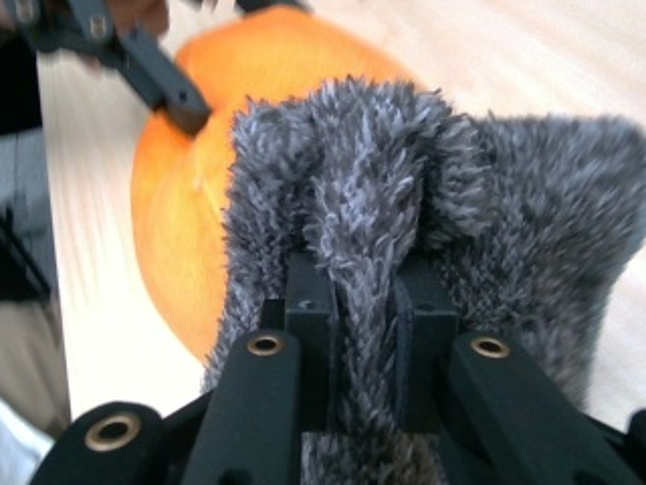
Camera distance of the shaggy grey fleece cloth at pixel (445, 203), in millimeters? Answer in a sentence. The shaggy grey fleece cloth at pixel (445, 203) has a depth from the camera of 82 millimeters.
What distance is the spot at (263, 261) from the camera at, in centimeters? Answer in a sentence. The spot at (263, 261) sits 8.3 centimeters from the camera.
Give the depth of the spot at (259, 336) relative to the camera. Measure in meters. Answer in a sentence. The distance between the lens and the spot at (259, 336) is 0.066 meters.
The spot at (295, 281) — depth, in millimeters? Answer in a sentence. In camera coordinates, the spot at (295, 281) has a depth of 76 millimeters.
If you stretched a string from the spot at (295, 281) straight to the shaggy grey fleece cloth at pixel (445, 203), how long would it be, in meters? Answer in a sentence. The vector from the spot at (295, 281) to the shaggy grey fleece cloth at pixel (445, 203) has a length of 0.031 meters.
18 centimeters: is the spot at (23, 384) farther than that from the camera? Yes
